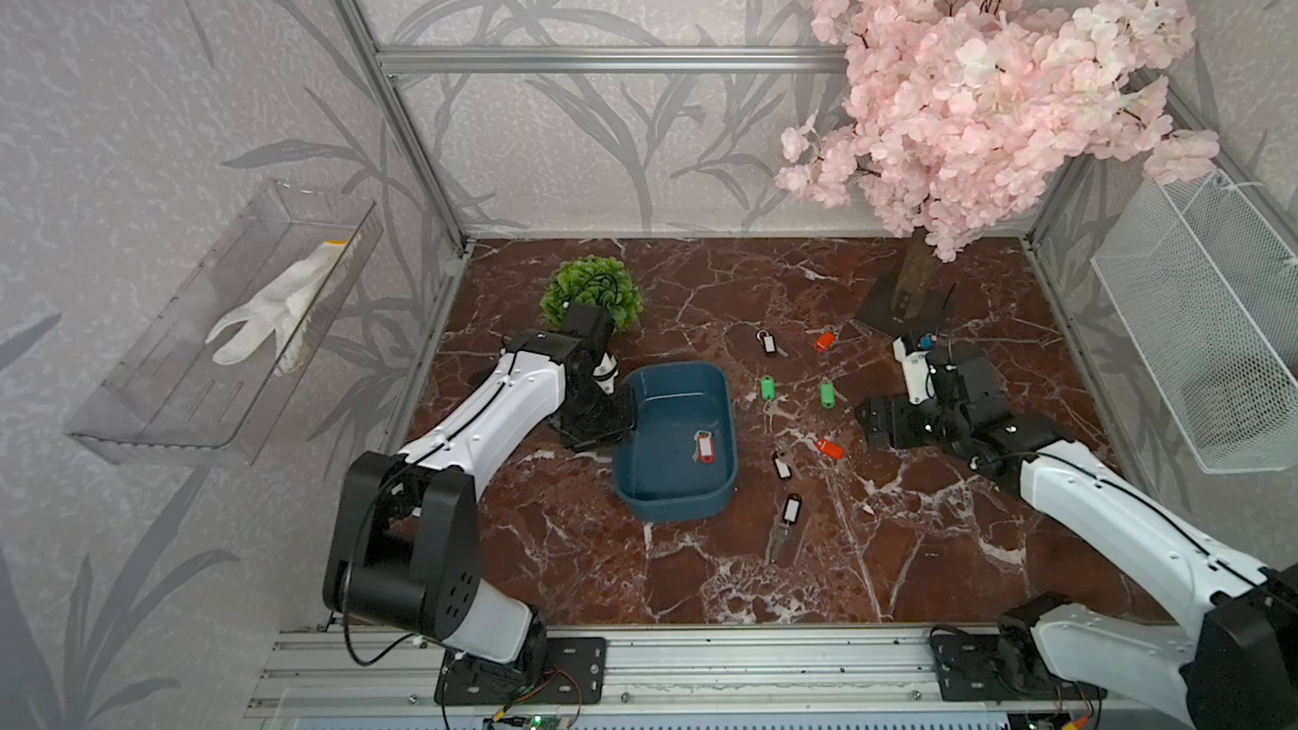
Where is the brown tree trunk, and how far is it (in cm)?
(906, 301), 105.4 cm
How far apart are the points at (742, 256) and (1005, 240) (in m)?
0.551
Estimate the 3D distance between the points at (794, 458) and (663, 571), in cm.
25.0
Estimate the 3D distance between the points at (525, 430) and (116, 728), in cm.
47.7
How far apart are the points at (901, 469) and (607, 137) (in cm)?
74.7
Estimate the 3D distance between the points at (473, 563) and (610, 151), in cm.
79.5
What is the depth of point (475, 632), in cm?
55.2
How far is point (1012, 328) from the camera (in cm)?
109.6
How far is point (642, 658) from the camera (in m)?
0.766
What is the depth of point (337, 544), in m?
0.447
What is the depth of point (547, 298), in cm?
98.5
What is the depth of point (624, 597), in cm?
80.9
